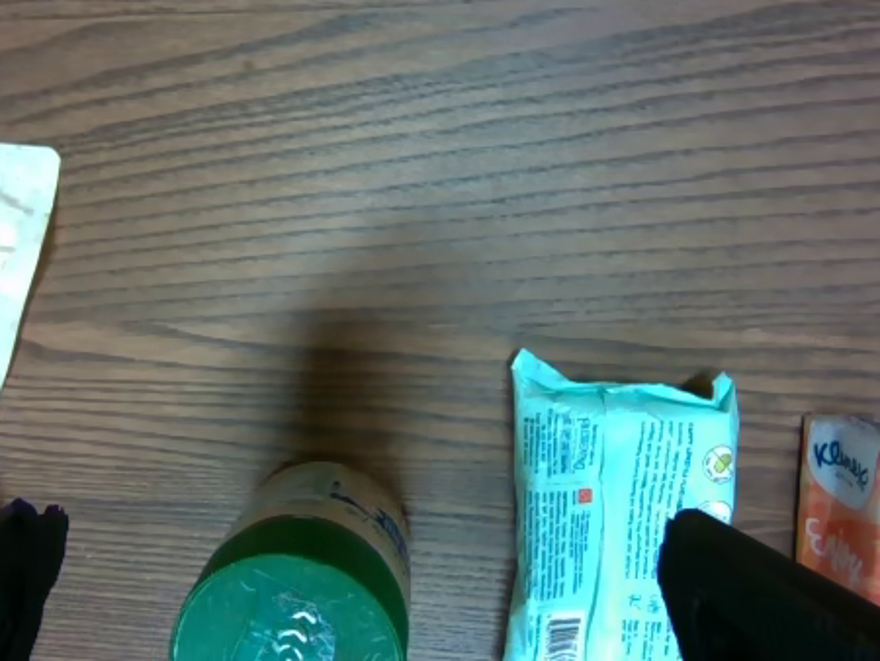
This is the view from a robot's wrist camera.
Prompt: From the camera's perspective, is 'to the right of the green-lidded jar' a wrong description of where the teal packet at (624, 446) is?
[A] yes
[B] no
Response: B

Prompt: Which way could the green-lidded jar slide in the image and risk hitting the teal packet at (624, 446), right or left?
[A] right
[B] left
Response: A

